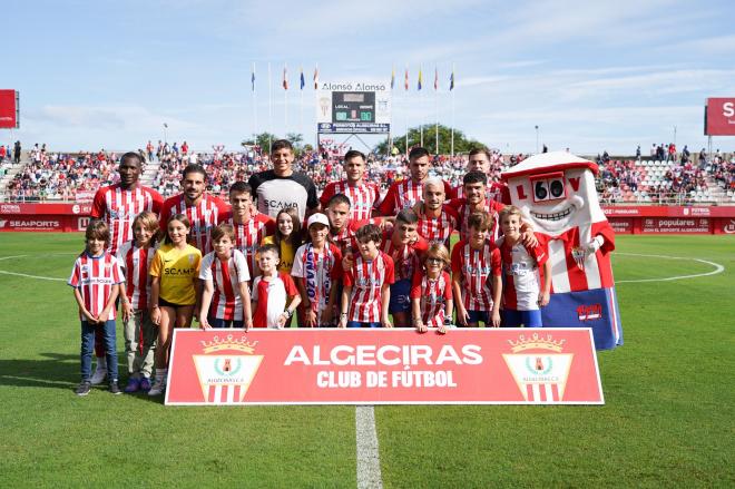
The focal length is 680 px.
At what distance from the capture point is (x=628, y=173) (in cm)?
4300

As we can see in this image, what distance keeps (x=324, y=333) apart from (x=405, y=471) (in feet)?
6.11

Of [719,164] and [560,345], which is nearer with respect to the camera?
[560,345]

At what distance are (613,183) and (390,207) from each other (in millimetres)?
36456

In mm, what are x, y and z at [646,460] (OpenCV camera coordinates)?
(1794, 1389, 4359)

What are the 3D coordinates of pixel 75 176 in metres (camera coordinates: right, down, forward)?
(-17.51, -4.07, 40.59)

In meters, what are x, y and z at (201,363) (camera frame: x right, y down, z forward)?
(-1.39, 0.99, 5.65)

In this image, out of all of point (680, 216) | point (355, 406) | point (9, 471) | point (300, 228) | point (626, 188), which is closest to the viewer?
point (9, 471)

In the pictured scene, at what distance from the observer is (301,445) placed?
459 centimetres

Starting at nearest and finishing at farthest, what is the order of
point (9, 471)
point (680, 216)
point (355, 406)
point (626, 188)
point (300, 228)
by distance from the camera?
1. point (9, 471)
2. point (355, 406)
3. point (300, 228)
4. point (680, 216)
5. point (626, 188)

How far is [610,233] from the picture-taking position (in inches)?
276

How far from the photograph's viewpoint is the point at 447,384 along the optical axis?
5.58 meters

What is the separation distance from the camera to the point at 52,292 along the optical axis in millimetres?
12219

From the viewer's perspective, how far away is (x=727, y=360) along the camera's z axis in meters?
7.12

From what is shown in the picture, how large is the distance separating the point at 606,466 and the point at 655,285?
962 centimetres

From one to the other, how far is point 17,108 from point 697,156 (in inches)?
1877

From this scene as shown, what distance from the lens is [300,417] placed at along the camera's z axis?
17.0 ft

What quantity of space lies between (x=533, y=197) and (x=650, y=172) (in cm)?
4109

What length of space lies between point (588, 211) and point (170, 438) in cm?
458

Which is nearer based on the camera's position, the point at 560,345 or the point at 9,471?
the point at 9,471

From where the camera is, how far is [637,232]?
31672mm

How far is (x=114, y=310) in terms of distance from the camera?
605cm

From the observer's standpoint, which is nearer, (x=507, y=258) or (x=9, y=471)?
(x=9, y=471)
